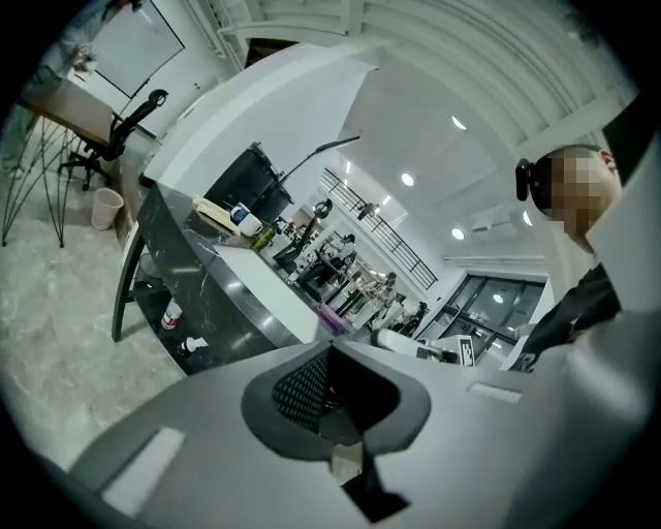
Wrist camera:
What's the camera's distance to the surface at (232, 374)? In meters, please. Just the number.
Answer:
0.06
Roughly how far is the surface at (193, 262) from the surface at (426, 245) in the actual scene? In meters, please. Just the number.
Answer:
7.39
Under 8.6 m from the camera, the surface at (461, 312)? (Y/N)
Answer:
Y
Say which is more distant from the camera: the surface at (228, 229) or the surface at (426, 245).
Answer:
surface at (426, 245)
